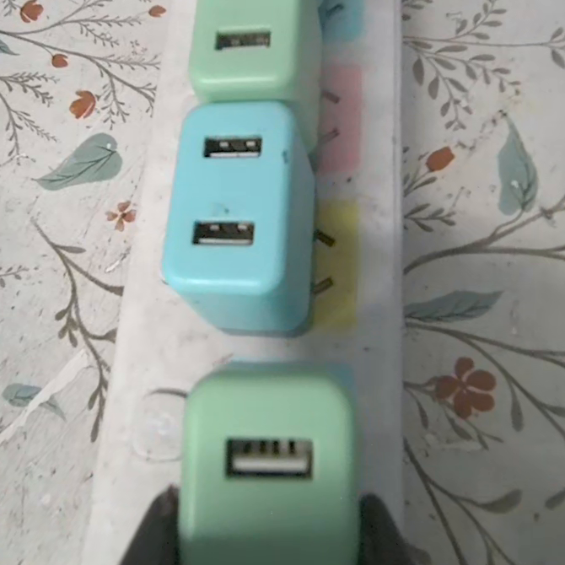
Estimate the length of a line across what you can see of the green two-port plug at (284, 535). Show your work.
Physical span ≈ 2.4 cm
Edges: (180, 534), (358, 537)
Span in the image = √((358 - 180)² + (537 - 534)²) = 178 px
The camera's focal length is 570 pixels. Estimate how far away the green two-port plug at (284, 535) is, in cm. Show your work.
Distance = focal length · physical span / span in the image = 570 · 2.4 / 178 = 7.7 cm
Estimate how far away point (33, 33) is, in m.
0.24
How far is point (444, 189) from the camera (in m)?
0.19
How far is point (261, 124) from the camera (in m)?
0.12
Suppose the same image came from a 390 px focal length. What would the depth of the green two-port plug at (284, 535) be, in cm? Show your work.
Distance = focal length · physical span / span in the image = 390 · 2.4 / 178 = 5.3 cm
